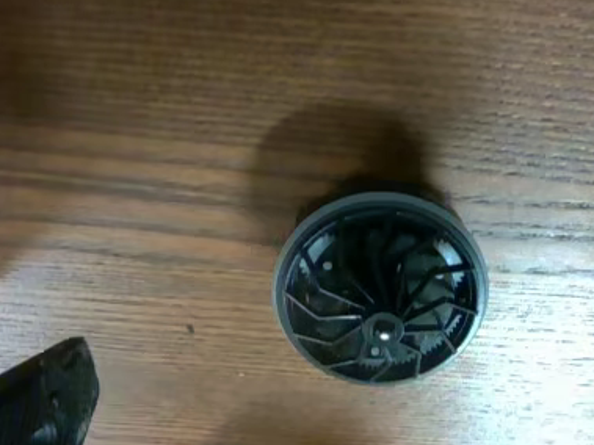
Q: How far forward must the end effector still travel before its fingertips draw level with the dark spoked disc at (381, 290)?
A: 2.6 cm in the pointing direction.
